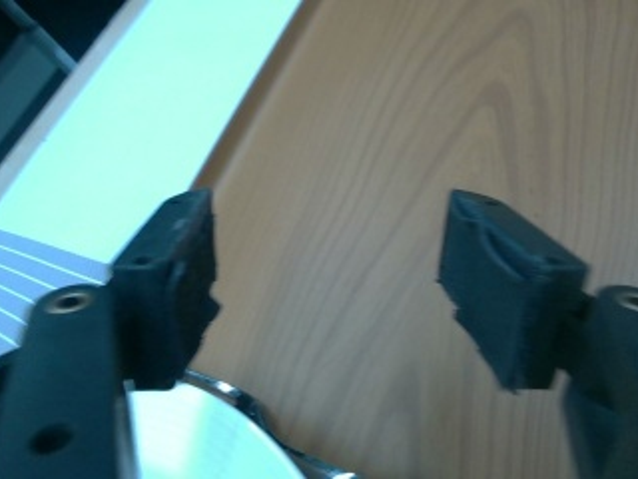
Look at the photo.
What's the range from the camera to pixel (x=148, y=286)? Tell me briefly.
In camera coordinates, pixel (x=148, y=286) has a depth of 7.5cm.
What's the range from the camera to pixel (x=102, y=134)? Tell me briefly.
In camera coordinates, pixel (x=102, y=134) has a depth of 34.3cm.
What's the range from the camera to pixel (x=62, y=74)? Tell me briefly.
In camera coordinates, pixel (x=62, y=74) has a depth of 160.2cm.
